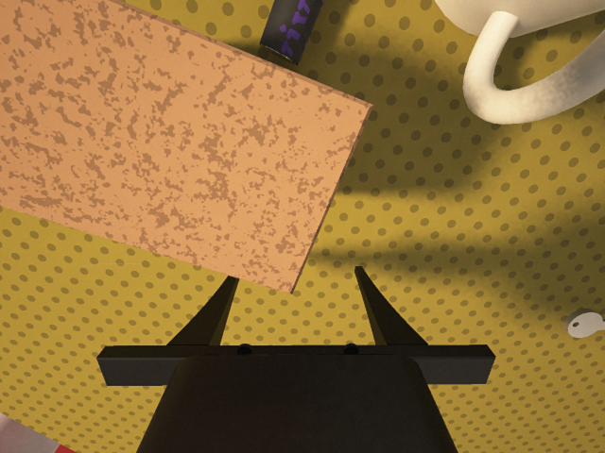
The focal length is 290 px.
So how far away from us is the key seen at (583, 323) in this picture (metres)?
Answer: roughly 0.189 metres
For this image, is the box seen at (167, 138) less than 0.03 metres away from the camera? Write 1 for yes and 0 for no.
Answer: 0
Along the viewing direction, how far away is the point at (501, 320) (metres)?
Answer: roughly 0.193 metres
How far is the point at (389, 79) away from the box seen at (167, 138) (metres)?
Answer: roughly 0.116 metres
Could you estimate how far the point at (389, 79) is from the camera (metres)?
Answer: roughly 0.137 metres
What depth does the camera see the point at (593, 243) at (metres)?
Answer: roughly 0.170 metres
how far away is the point at (383, 16) from the camera in this shot
Give it in metres.
Answer: roughly 0.127 metres
How far would I have to move to get from the key seen at (583, 323) to the point at (593, 243) in a straight line (metres)?
Answer: roughly 0.058 metres
